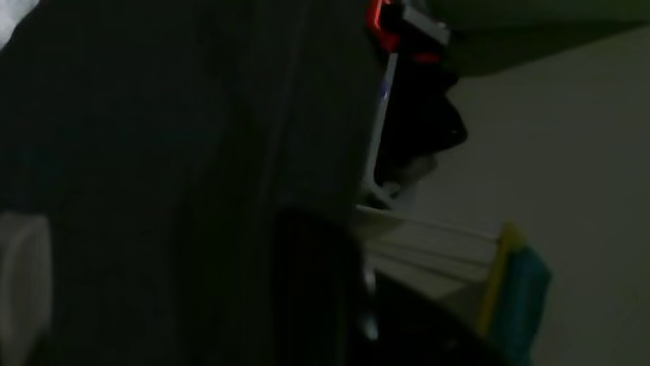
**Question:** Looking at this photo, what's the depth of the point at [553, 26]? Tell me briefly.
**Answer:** Along the camera's viewing axis, the point at [553, 26] is 241.3 centimeters out.

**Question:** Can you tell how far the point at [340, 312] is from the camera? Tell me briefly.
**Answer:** From the viewpoint of this photo, the point at [340, 312] is 8.7 centimeters away.

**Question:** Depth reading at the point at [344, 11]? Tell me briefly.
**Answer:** The distance from the camera to the point at [344, 11] is 51.9 centimeters.

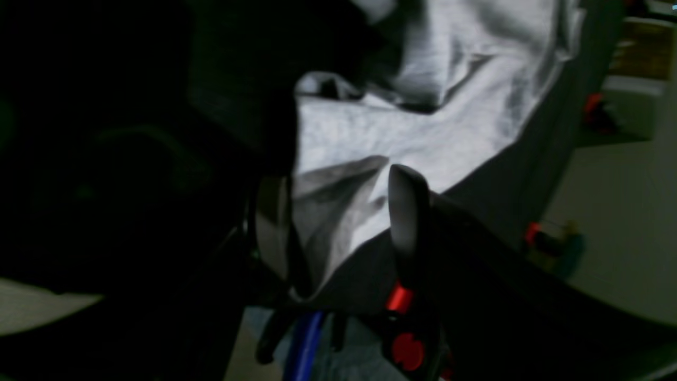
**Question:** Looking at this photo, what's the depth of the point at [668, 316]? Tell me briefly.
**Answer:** Along the camera's viewing axis, the point at [668, 316] is 151.0 centimeters out.

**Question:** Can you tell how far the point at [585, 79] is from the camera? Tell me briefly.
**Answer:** From the viewpoint of this photo, the point at [585, 79] is 37.4 centimeters away.

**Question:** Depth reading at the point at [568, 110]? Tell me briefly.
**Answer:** The distance from the camera to the point at [568, 110] is 36.1 centimeters.

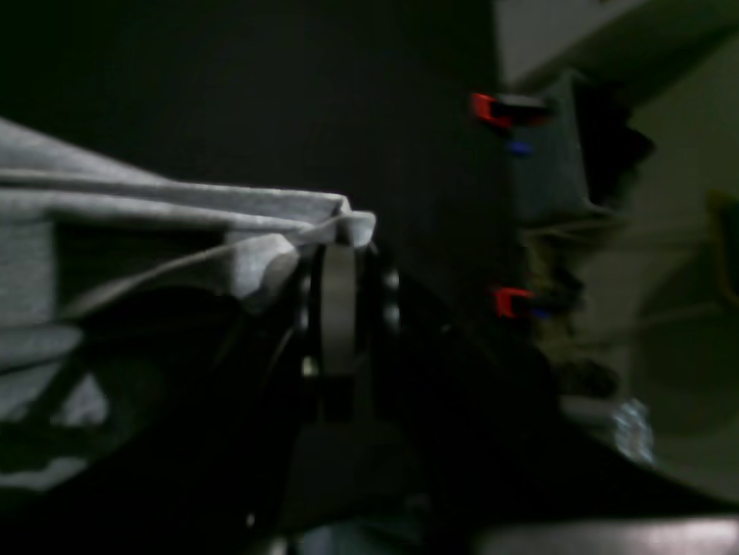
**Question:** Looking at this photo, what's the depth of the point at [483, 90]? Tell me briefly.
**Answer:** Along the camera's viewing axis, the point at [483, 90] is 51.9 centimeters out.

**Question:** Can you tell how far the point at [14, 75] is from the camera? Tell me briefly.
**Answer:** From the viewpoint of this photo, the point at [14, 75] is 22.1 centimeters away.

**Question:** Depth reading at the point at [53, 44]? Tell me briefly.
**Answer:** The distance from the camera to the point at [53, 44] is 23.5 centimeters.

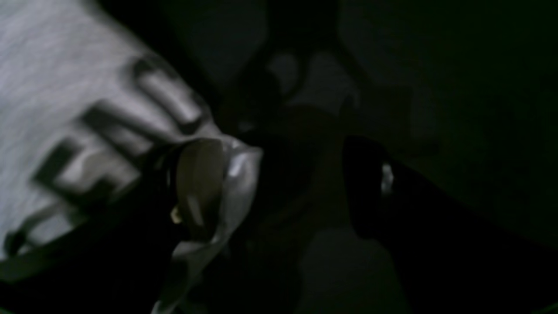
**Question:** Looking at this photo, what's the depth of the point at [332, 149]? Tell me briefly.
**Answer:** Along the camera's viewing axis, the point at [332, 149] is 13.0 centimeters out.

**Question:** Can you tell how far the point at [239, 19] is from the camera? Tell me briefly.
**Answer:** From the viewpoint of this photo, the point at [239, 19] is 12.0 centimeters away.

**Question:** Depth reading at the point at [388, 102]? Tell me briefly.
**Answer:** The distance from the camera to the point at [388, 102] is 14.2 centimeters.

